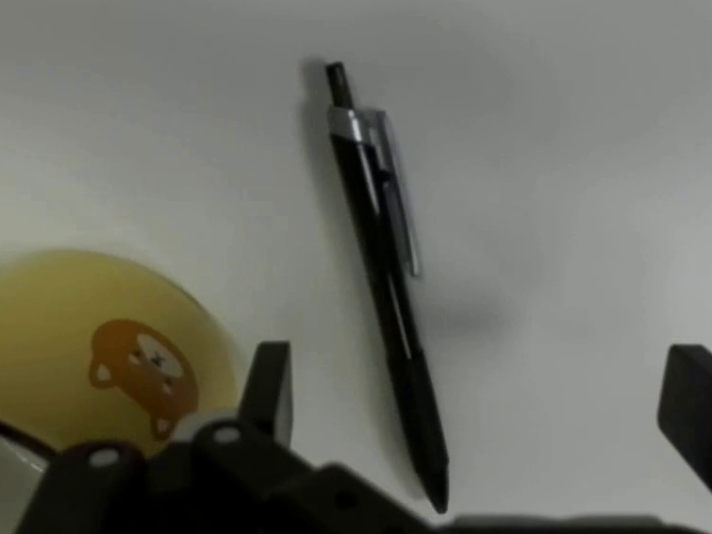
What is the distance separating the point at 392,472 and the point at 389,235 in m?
0.082

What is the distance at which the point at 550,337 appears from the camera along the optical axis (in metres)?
0.199

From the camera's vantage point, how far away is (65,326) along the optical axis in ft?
0.543

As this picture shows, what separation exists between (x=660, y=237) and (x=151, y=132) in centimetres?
13.8

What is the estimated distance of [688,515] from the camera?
220mm

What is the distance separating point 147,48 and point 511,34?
90mm

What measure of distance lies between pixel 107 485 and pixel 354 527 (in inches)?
1.52

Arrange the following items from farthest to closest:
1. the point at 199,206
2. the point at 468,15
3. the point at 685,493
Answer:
the point at 685,493 → the point at 199,206 → the point at 468,15

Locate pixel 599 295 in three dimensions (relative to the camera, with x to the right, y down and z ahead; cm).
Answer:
(6.8, 0.8, 19.3)

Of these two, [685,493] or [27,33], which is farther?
[685,493]

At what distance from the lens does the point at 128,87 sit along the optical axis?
180 millimetres

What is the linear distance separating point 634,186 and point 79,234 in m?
0.152

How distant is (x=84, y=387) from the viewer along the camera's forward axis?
15.3 centimetres

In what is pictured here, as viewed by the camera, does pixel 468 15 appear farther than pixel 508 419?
No

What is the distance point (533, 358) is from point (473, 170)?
0.196 ft

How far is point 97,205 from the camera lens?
0.192 m

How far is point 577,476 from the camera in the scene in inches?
8.55

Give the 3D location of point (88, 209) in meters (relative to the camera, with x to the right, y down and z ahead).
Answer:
(-0.075, -0.016, 0.193)

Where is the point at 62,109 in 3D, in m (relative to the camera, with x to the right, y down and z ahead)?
(-0.077, -0.041, 0.183)

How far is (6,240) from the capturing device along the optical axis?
0.651 ft

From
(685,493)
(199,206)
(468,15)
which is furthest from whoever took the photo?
(685,493)

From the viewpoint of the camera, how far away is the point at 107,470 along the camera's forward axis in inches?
4.05
